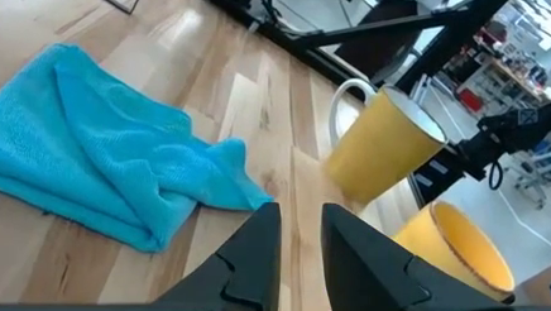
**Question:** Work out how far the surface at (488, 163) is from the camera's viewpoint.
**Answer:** 0.878 metres

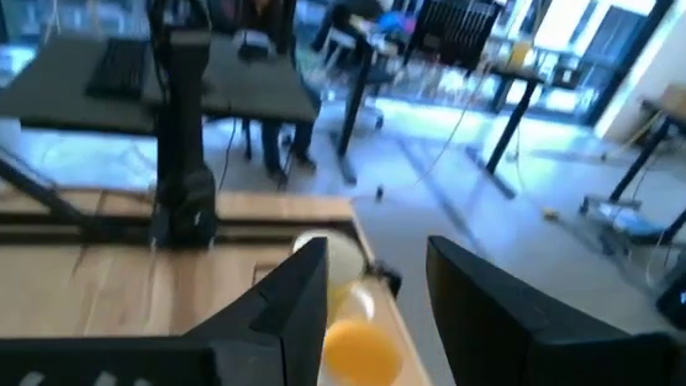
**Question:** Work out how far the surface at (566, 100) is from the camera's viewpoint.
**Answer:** 4.938 metres

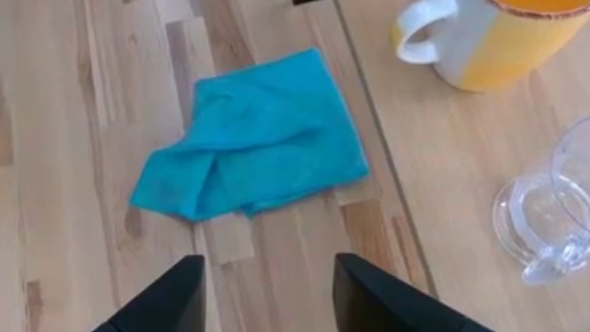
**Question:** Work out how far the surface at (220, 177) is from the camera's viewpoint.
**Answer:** 0.506 metres

